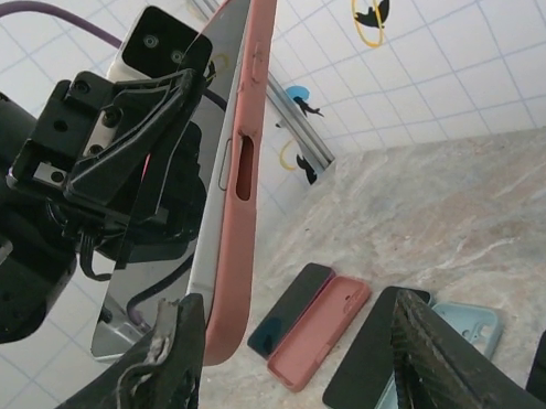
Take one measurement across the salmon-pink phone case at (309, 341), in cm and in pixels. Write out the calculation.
Real size: about 15.2 cm
Edges: (281, 381), (355, 277)
Size in the image = sqrt((355 - 281)^2 + (381 - 277)^2) = 128 px
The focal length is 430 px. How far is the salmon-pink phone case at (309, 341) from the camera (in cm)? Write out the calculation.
Distance = focal length * real size / size in the image = 430 * 15.2 / 128 = 51.1 cm
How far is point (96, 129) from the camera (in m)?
0.215
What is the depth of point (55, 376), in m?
0.704
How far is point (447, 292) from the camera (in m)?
0.451
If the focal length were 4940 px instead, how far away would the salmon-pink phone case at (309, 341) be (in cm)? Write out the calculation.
Distance = focal length * real size / size in the image = 4940 * 15.2 / 128 = 586.6 cm
